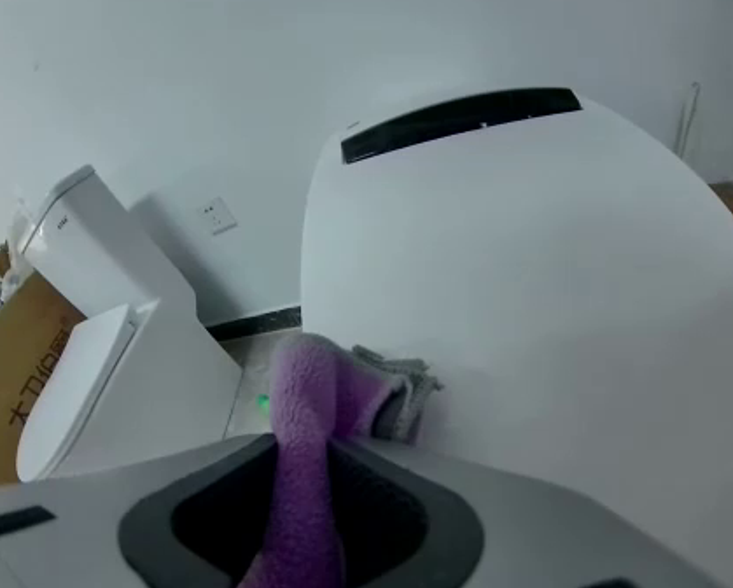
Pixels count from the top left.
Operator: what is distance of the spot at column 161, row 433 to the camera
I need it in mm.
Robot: ~428 mm.
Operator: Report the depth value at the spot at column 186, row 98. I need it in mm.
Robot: ~378 mm.
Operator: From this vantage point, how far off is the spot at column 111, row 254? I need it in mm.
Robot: ~382 mm.
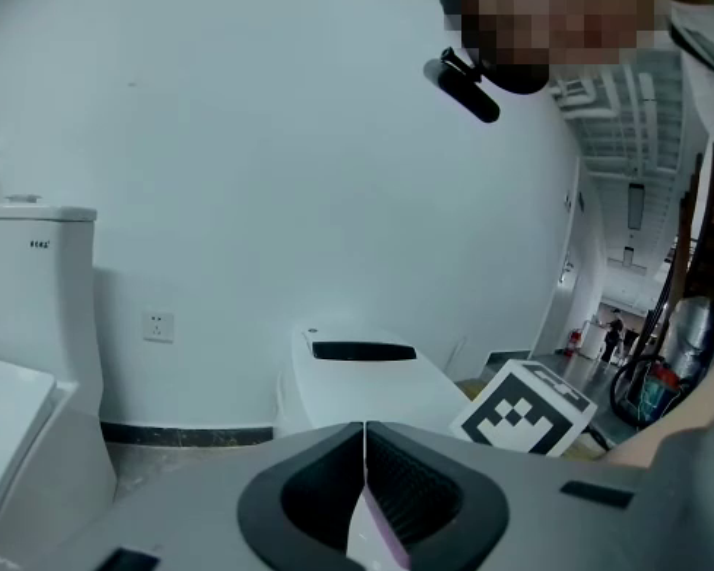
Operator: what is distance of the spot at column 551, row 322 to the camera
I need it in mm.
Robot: ~1799 mm.
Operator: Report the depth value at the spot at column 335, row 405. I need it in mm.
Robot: ~326 mm.
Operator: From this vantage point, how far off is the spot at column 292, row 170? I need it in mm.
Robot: ~549 mm.
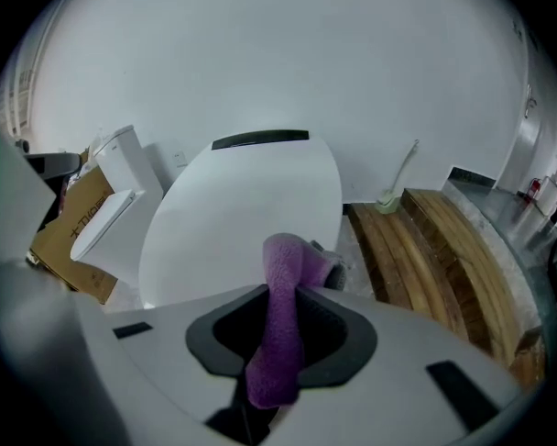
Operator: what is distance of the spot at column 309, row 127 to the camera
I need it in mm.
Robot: ~497 mm.
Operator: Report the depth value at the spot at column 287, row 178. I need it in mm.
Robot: ~249 mm.
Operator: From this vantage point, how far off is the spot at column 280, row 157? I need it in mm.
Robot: ~296 mm.
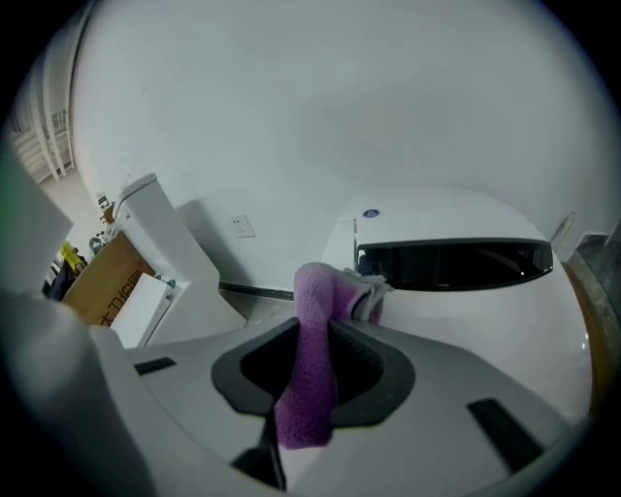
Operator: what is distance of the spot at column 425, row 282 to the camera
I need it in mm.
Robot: ~113 mm.
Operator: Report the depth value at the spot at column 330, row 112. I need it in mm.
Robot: ~212 mm.
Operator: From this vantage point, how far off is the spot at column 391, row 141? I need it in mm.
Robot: ~220 mm.
